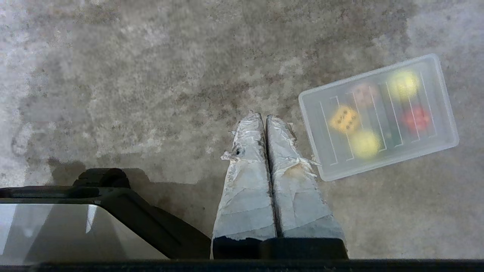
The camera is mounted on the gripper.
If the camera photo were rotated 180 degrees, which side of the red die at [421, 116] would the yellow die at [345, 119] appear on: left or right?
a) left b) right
b
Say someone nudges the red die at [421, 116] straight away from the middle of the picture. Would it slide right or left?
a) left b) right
b
